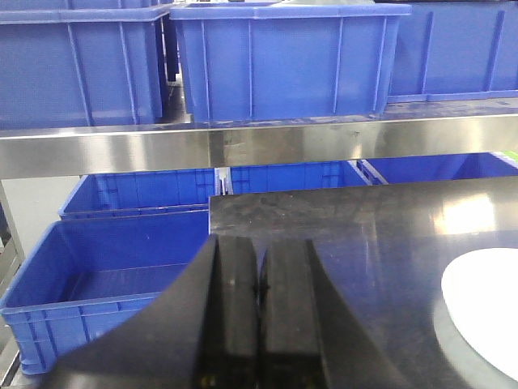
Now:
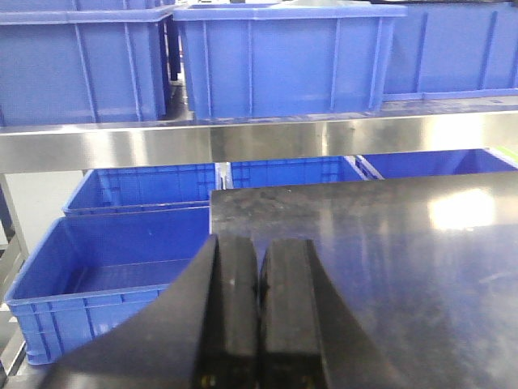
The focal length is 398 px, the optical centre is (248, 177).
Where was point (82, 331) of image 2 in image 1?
[78, 339]
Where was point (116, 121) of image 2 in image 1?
[111, 125]
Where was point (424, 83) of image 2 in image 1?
[429, 85]
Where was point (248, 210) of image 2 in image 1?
[248, 217]
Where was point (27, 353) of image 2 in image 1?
[22, 363]
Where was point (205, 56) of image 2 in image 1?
[203, 56]
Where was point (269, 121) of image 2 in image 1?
[270, 124]
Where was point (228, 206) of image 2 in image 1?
[228, 213]
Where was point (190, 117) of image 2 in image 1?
[188, 120]
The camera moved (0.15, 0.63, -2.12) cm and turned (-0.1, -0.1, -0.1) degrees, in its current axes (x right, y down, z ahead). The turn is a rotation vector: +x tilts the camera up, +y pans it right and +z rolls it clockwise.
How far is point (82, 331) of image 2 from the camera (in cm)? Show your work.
Match in image 1: (78, 339)
Lens distortion: small
Without the rotation = (78, 339) rotated by (0.1, 0.1, 0.1) degrees = (79, 338)
Disparity in y = 338 − 331 = 7 px, too small to triangulate
Estimated depth ≈ 82.5 cm
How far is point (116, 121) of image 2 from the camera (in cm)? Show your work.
Match in image 1: (111, 125)
Lens distortion: small
Without the rotation = (111, 125) rotated by (0.1, 0.1, 0.1) degrees = (112, 124)
Disparity in x = 112 − 116 = -4 px, too small to triangulate
Estimated depth ≈ 61.6 cm
